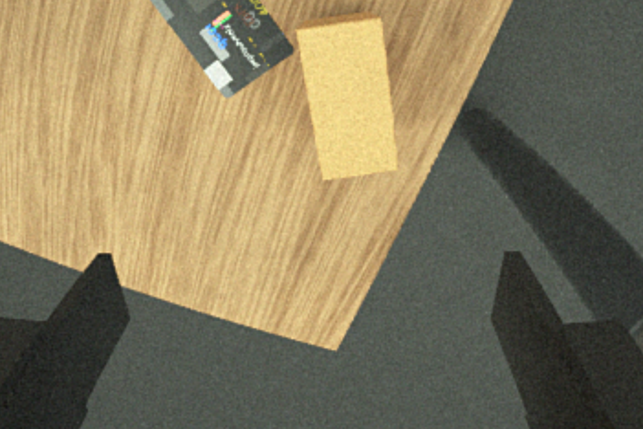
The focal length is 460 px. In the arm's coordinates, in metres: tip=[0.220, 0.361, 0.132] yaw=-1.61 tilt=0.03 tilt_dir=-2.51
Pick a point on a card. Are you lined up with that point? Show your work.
Card: pixel (220, 21)
Spot straight below the gripper: (316, 137)
Gap right in the image ~ -0.059 m
Gap up in the image ~ 0.057 m
Image right, in the arm's axes = (cos(yaw), sin(yaw)) = (cos(-1.61), sin(-1.61)) = (-0.039, -0.999)
Image up, in the arm's axes = (-sin(yaw), cos(yaw)) = (0.999, -0.039)
Move = gap right * image right + gap up * image up = -0.059 * (-0.039, -0.999) + 0.057 * (0.999, -0.039) = (0.059, 0.057) m
Goal = tip + move = (0.220, 0.361) + (0.059, 0.057) = (0.279, 0.418) m
Distance to move = sqrt(0.059**2 + 0.057**2) = 0.082 m
Lined up (within 0.02 m)? 0.082 >= 0.02, so no
